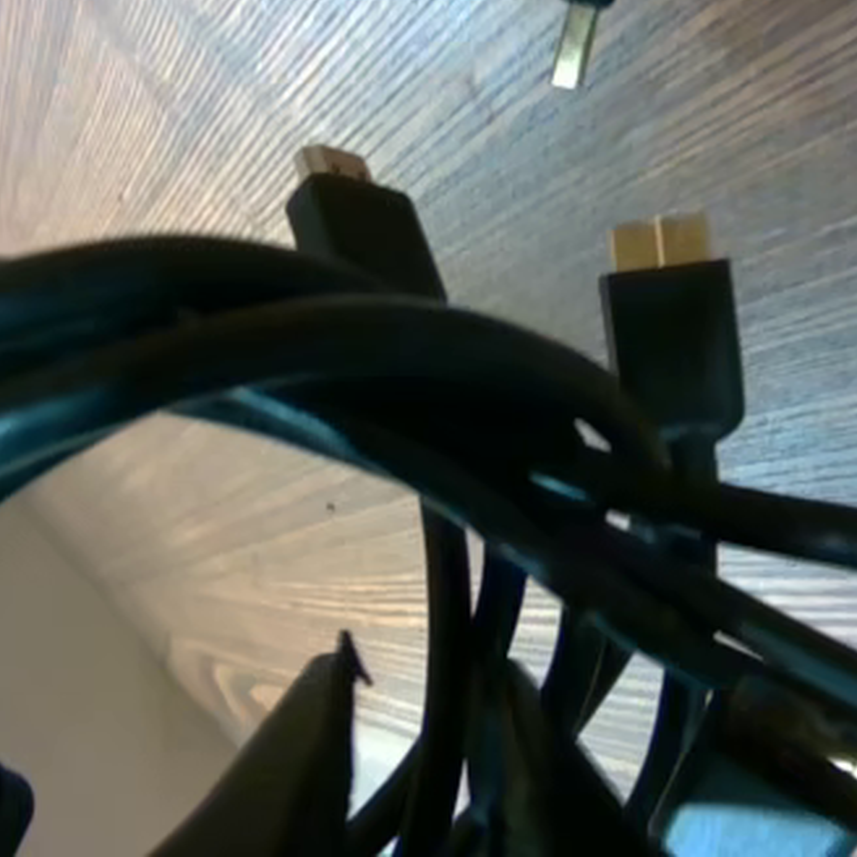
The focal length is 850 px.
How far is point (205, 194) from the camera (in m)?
0.27
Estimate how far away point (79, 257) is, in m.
0.06
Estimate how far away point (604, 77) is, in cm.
15.5
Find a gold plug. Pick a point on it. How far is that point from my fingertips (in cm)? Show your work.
Where the fingertips would meet: at (417, 696), depth: about 9.5 cm
Gold plug: at (664, 241), depth: about 10.4 cm
Forward = object depth - fingertip depth = 10.4 - 9.5 = 0.9 cm
Right of the fingertips: about 3.0 cm
Down from the fingertips: about -5.3 cm
Straight-line distance = sqrt(forward^2 + right^2 + down^2) = sqrt(0.9^2 + 3.0^2 + (-5.3)^2) = 6.2 cm
